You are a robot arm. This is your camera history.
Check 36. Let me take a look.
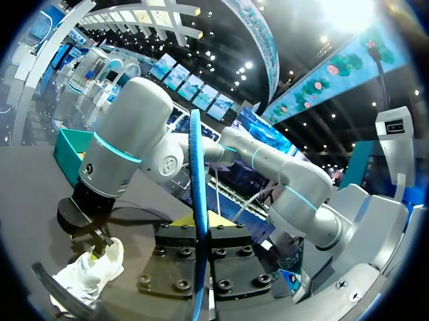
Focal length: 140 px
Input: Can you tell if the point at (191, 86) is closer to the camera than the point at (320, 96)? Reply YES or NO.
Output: NO
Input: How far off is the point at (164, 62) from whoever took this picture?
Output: 5.78 m
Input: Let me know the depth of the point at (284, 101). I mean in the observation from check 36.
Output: 4.39 m
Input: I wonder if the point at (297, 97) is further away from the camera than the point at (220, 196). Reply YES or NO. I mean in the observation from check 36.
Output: YES
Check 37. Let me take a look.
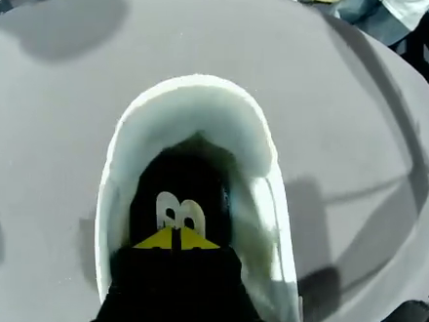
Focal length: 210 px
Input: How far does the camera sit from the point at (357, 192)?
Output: 0.19 m
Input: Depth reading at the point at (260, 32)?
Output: 0.20 m
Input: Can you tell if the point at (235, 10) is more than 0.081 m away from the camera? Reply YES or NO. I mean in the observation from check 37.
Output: YES
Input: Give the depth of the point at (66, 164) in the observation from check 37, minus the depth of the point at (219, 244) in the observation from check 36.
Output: 0.07 m
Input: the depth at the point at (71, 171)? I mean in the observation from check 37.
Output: 0.14 m
